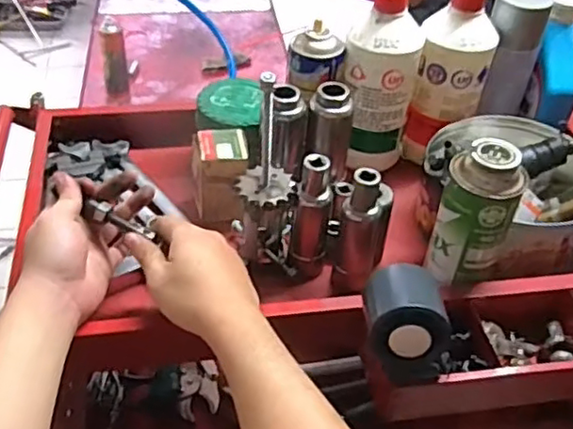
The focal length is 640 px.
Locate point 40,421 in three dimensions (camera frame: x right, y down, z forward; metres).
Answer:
(-0.178, 0.149, 0.462)

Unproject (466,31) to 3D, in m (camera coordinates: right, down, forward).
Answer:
(0.200, -0.204, 0.722)

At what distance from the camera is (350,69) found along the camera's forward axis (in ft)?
2.417

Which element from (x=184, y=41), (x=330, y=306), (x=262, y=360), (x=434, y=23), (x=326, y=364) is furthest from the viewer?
(x=184, y=41)

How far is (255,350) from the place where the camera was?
1.557 feet

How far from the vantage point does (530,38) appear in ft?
2.500

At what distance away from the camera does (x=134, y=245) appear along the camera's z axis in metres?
0.564

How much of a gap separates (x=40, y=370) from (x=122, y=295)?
0.175 m

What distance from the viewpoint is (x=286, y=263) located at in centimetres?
68.1

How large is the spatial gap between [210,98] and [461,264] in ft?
1.126

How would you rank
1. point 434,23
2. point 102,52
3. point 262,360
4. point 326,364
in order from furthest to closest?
point 102,52 → point 326,364 → point 434,23 → point 262,360

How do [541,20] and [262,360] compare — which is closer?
[262,360]

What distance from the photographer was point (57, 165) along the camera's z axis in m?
0.756

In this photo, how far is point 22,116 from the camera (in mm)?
802

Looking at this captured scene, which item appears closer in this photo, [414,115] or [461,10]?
[461,10]

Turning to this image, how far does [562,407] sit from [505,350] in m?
0.358

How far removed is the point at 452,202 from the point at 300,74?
24.8 cm

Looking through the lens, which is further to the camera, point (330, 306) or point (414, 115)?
point (414, 115)

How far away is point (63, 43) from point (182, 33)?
2.025ft

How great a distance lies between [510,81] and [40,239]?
582 millimetres

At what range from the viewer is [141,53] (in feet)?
6.716

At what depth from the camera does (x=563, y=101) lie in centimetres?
79.3

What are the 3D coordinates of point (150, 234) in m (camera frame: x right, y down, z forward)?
(-0.124, 0.018, 0.585)
